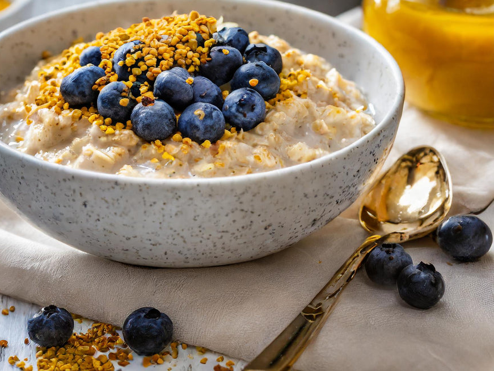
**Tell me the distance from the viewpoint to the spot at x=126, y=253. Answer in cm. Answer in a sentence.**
I'd estimate 39.0 centimeters.

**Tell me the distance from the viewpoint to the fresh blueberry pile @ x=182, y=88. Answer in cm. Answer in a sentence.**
I'd estimate 40.0 centimeters.

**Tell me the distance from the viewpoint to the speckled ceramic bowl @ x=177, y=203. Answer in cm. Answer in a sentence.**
I'd estimate 36.7 centimeters.

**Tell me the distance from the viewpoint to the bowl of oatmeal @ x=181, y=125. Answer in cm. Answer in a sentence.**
I'd estimate 39.7 centimeters.

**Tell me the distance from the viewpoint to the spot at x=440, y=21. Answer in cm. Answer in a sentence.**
I'd estimate 47.6 centimeters.

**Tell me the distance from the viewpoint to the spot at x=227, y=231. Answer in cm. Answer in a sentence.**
I'd estimate 37.6 centimeters.

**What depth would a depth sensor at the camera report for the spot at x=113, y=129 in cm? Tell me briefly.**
Close to 39.7 centimeters.

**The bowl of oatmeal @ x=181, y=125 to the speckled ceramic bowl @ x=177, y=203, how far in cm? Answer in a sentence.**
They're about 3.7 centimeters apart.

